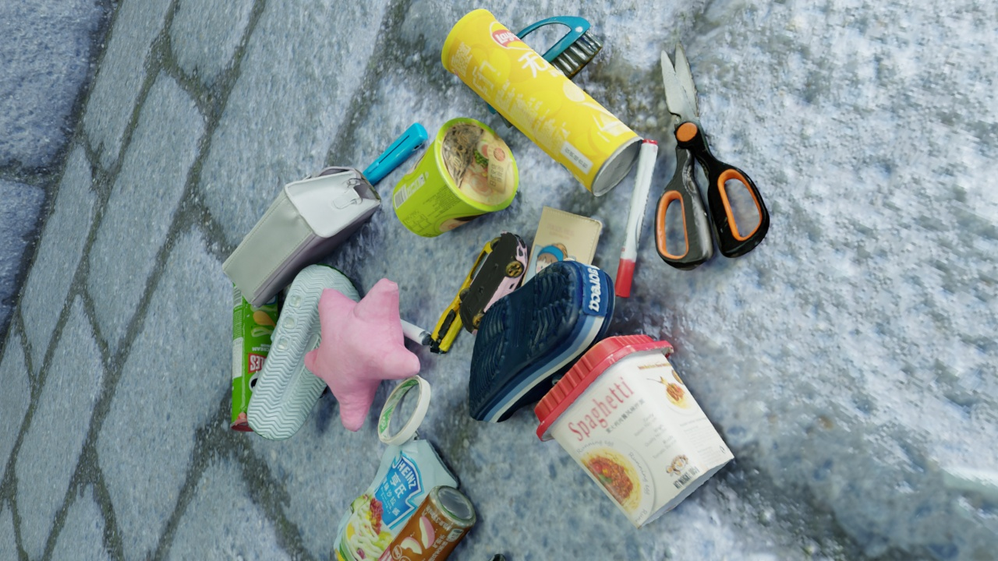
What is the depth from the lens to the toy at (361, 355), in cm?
88.2
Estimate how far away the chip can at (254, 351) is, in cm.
109.7
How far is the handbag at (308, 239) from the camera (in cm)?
98.8
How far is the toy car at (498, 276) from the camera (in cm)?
77.2
